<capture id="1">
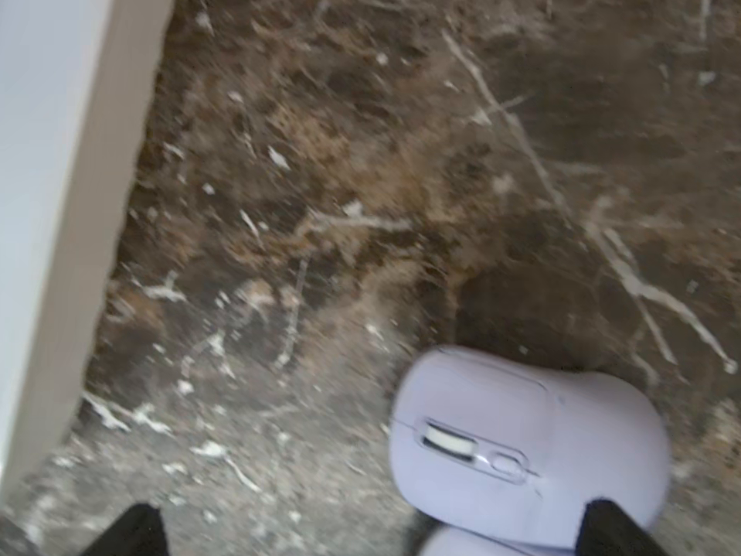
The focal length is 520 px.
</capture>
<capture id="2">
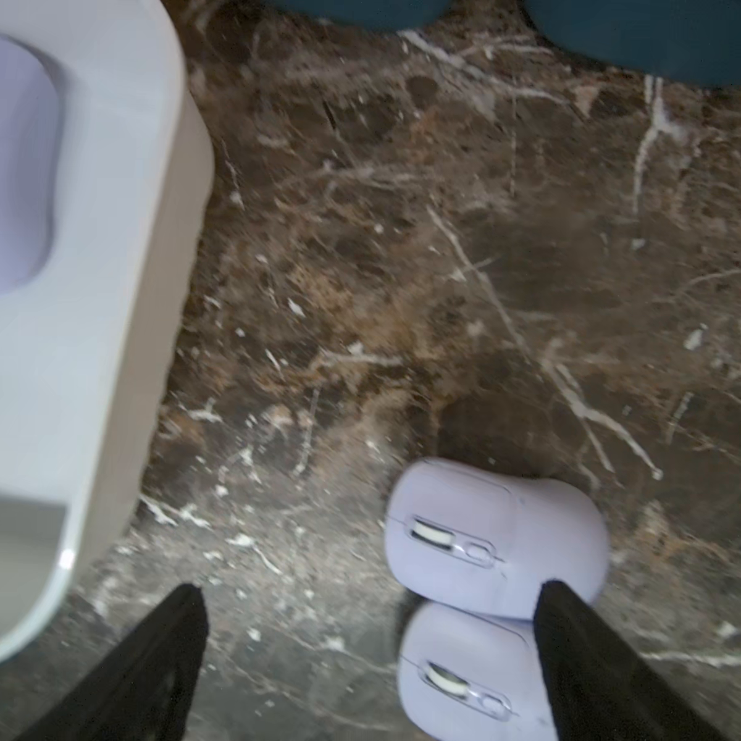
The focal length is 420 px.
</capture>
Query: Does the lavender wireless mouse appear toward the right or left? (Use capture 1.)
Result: right
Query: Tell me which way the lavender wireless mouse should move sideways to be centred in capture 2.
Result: left
